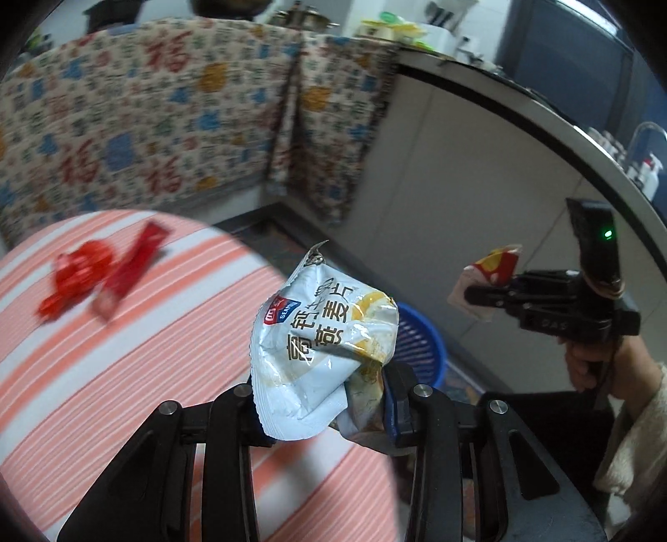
In this image, is pixel (396, 136) over 0.4 metres away from the camera?
Yes.

Is pixel (279, 115) nearer than 0.5 metres to the camera or not?
No.

Depth of pixel (169, 222) from the viewer?
0.322 metres.

I want to know how far pixel (272, 429) is from the camera.
0.068 metres.

How far off is pixel (360, 268) from whoever took this picture?
0.937 metres.

How much distance separates the camera from pixel (213, 390)?
0.195 metres.

Distance of pixel (259, 79) from the lens?
0.584 metres.

